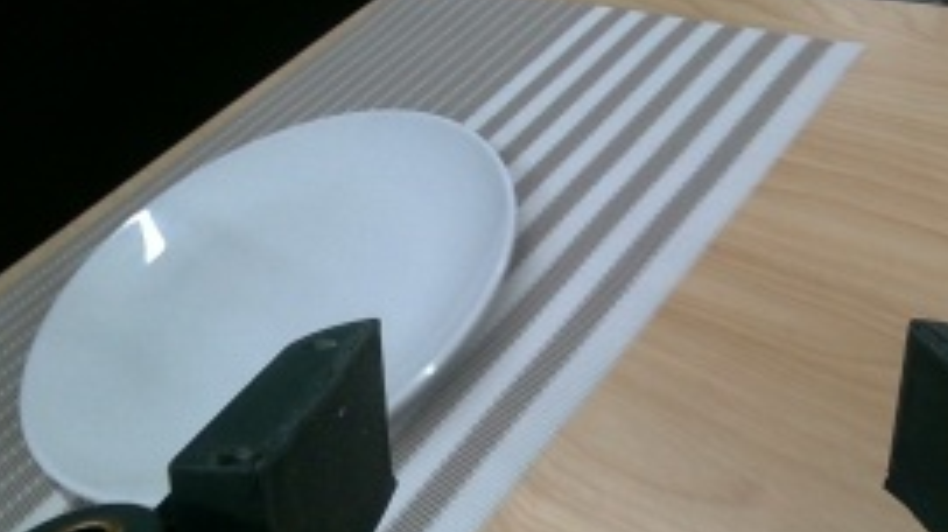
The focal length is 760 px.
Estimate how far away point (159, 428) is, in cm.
28.1
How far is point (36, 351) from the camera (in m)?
0.299
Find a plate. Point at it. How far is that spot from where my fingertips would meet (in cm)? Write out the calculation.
Where the fingertips would meet: at (639, 365), depth ~ 11.2 cm
Plate: at (341, 225), depth ~ 33.5 cm
Ahead = object depth - fingertip depth = 33.5 - 11.2 = 22.3 cm
Right of the fingertips ~ -11.4 cm
Down from the fingertips ~ -4.9 cm
Total distance = sqrt(ahead**2 + right**2 + down**2) = sqrt(22.3**2 + (-11.4)**2 + (-4.9)**2) = 25.5 cm
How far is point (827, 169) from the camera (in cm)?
28.4
